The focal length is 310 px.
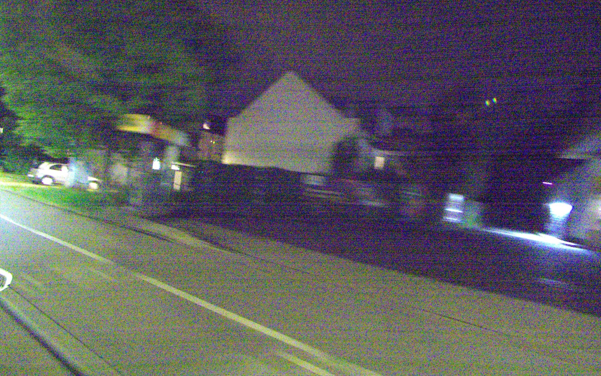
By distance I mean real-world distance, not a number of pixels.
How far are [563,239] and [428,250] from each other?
15.5 meters

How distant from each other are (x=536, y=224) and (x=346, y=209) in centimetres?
3215

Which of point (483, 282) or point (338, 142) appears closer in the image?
point (483, 282)

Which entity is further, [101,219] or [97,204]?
[97,204]

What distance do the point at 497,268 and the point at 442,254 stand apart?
140 centimetres

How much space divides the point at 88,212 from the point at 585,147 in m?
22.5

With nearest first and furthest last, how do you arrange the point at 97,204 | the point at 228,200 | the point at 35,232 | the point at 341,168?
the point at 35,232
the point at 97,204
the point at 228,200
the point at 341,168

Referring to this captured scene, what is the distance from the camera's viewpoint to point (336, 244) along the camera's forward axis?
27.5 feet

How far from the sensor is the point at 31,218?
24.5ft

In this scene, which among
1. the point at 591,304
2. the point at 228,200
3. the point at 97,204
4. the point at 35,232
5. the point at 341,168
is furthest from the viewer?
the point at 341,168

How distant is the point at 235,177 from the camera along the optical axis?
12.8 m

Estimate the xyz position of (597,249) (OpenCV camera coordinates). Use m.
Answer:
(14.87, 2.57, 15.55)

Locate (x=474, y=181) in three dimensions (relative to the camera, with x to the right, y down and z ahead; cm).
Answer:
(1318, -111, 2364)

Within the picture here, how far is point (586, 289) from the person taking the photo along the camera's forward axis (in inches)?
249

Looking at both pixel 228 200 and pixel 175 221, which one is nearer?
pixel 175 221

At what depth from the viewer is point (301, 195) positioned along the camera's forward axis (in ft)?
42.2

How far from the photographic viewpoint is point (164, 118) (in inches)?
368

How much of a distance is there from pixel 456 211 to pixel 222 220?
12.0 metres

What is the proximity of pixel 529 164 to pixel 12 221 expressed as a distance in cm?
4062

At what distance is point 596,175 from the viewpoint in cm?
1661

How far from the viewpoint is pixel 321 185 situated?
12883 millimetres

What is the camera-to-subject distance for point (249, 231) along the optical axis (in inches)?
345

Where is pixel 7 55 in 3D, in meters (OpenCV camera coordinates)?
(-7.02, -3.23, 7.36)
